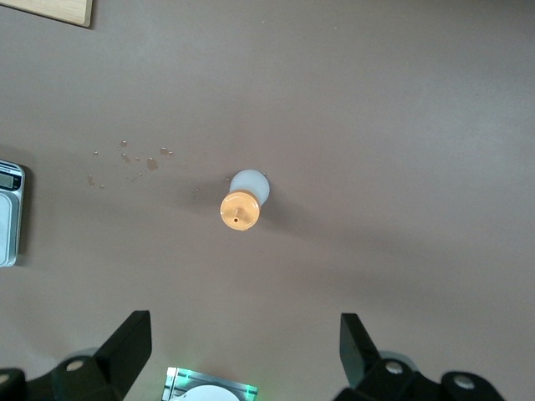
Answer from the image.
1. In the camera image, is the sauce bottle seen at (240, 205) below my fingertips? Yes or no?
No.
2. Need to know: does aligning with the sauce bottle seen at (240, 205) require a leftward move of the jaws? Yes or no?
yes
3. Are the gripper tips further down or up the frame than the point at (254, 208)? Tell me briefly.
The gripper tips are further down in the frame.
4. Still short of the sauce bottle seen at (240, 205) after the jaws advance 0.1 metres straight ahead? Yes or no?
yes
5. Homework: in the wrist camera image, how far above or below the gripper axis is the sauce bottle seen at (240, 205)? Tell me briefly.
0.023 metres up.
